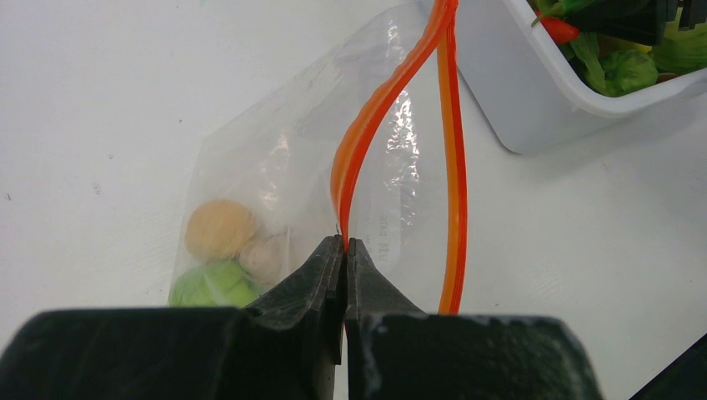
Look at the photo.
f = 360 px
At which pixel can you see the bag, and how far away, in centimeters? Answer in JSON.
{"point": [276, 158], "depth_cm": 38.5}
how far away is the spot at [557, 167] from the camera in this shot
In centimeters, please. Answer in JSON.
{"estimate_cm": 43.9}
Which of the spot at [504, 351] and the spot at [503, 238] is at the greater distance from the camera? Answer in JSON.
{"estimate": "spot at [503, 238]"}
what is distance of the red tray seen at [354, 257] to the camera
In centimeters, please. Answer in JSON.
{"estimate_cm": null}
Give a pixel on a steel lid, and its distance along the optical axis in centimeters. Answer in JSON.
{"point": null, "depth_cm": null}
